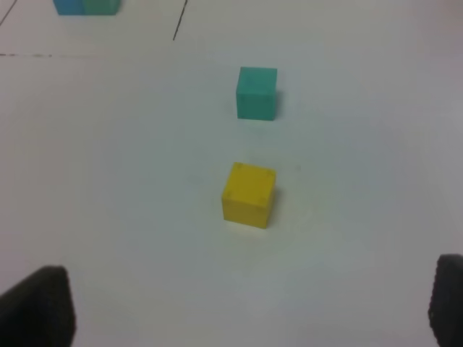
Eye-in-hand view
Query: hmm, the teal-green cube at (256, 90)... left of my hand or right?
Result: right
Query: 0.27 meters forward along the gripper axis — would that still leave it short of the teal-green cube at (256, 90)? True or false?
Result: true
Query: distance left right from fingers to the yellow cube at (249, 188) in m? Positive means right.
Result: 0.014
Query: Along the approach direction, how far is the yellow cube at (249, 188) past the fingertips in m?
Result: 0.253
